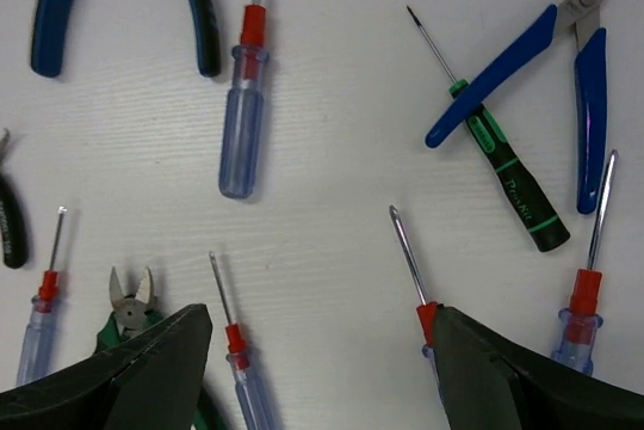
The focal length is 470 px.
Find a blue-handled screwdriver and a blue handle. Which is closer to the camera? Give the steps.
Blue-handled screwdriver: at (248, 386), depth ≈ 27.0 cm
Blue handle: at (534, 40), depth ≈ 22.6 cm
Comparison: 22.6 < 27.0
Closer: blue handle
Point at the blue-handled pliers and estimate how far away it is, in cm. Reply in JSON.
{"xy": [580, 10], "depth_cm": 22.7}
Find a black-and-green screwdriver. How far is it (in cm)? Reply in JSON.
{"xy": [532, 207], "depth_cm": 23.1}
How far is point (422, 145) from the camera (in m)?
0.251
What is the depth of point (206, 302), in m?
0.279
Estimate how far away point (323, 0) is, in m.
0.252
